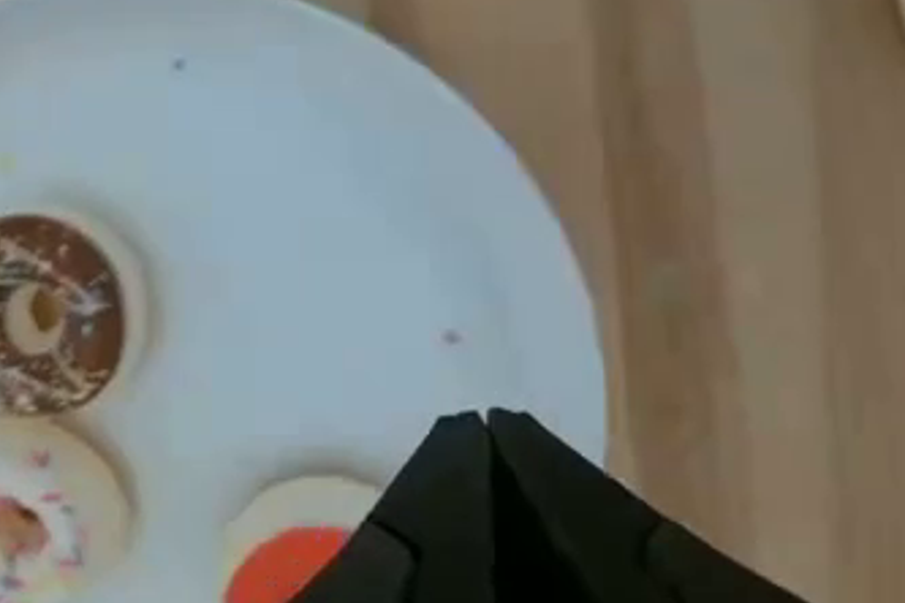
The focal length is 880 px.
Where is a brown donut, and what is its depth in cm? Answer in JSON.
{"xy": [33, 313], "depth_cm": 19.6}
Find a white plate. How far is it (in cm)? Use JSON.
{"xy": [164, 99], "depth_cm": 19.8}
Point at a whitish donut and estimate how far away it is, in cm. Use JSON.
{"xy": [25, 503], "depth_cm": 20.9}
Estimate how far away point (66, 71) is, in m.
0.195
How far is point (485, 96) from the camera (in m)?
0.196
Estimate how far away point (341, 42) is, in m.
0.178
